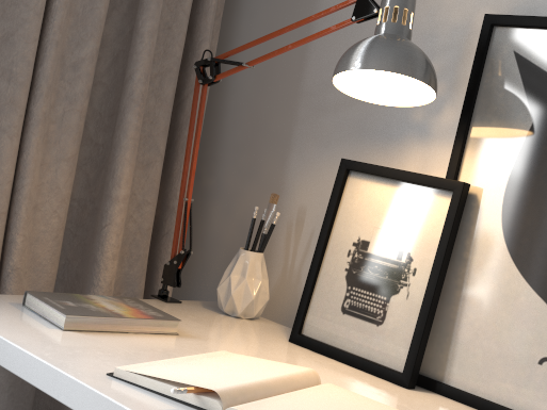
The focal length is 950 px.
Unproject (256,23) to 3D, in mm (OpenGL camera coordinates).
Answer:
(-37, 388, -2001)

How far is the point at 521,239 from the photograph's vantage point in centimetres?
145

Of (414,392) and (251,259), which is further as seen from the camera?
(251,259)

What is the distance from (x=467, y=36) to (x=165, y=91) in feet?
2.08

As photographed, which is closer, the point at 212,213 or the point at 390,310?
the point at 390,310

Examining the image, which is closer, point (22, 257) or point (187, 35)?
point (22, 257)

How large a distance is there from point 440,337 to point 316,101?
565 millimetres

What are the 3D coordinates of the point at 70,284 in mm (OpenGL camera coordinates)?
(-402, -158, -1893)

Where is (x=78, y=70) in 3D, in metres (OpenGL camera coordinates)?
(-0.37, 0.25, -1.78)

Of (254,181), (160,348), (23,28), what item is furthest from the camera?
(254,181)

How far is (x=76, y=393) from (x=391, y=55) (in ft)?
2.16

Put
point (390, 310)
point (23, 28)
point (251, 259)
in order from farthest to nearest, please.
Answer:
point (251, 259) → point (23, 28) → point (390, 310)

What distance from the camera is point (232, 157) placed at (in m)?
2.01

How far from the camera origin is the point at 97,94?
1.89 meters

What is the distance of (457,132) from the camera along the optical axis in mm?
1548

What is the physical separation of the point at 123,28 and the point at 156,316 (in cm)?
66

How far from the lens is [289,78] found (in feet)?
6.30

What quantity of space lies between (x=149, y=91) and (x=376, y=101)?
557 millimetres

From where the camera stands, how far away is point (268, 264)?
191 cm

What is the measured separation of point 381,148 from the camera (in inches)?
68.5

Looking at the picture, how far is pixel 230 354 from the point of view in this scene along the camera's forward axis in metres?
1.42

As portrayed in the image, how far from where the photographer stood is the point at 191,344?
4.90 ft

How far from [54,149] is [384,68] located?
0.69 metres
